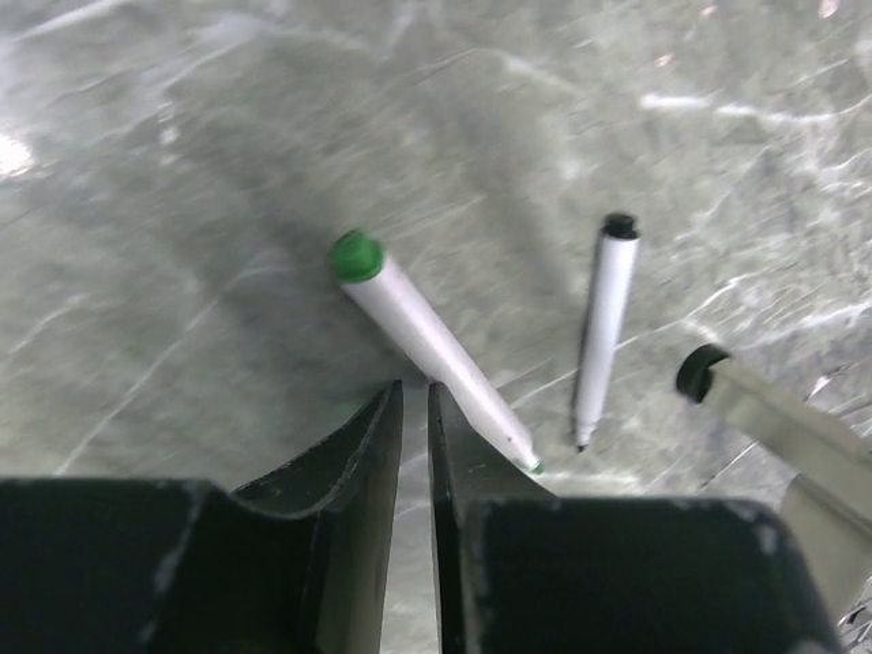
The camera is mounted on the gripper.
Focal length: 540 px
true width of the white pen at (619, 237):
1.1 cm.
